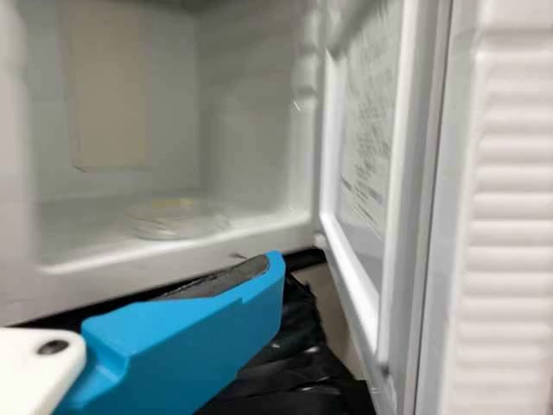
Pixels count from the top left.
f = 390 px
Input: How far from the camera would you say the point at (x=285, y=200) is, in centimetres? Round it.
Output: I'd estimate 47 centimetres.
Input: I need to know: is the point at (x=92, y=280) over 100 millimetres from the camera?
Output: Yes
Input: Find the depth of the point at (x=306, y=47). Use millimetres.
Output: Somewhere near 433 millimetres.
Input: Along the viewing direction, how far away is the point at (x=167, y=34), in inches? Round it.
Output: Roughly 21 inches from the viewpoint.
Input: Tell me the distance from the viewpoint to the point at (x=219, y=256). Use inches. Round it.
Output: About 14 inches.
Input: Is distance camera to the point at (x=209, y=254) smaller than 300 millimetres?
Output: No
